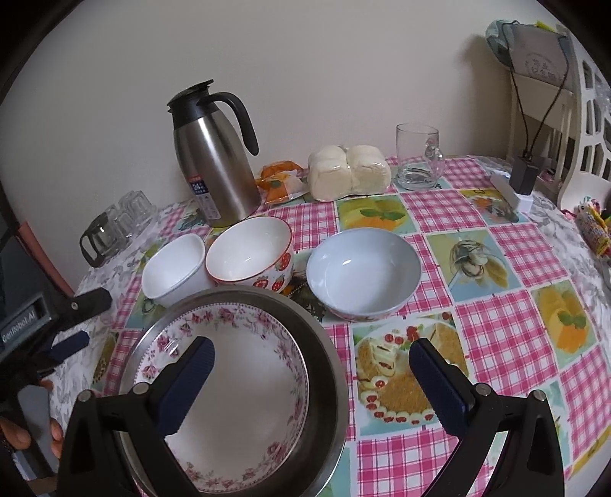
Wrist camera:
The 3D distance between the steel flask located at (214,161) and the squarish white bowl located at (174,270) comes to 194 mm.
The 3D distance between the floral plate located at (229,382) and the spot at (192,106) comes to 405 mm.
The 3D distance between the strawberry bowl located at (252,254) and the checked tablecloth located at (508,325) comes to 344 mm.
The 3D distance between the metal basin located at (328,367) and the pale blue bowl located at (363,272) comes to 132 mm.
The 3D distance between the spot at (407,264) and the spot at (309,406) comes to 168 mm.
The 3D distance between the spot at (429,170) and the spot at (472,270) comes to 213 mm.
